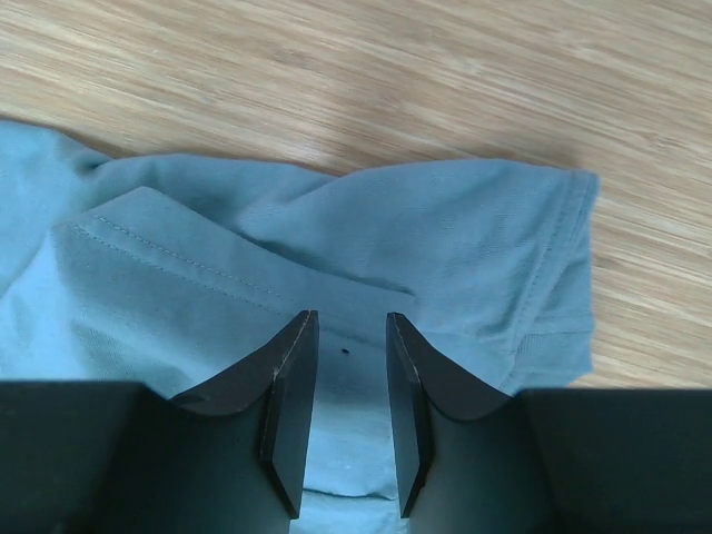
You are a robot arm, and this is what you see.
Q: distance camera the cloth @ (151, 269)
Report lengths in cm. Reply in plain English.
A: Roughly 15.0 cm.
Q: Estimate how far the cloth sits to the left or right of the gripper tips. Report lengths in cm. Reply in plain English.
A: For the cloth: 6.8 cm to the left.
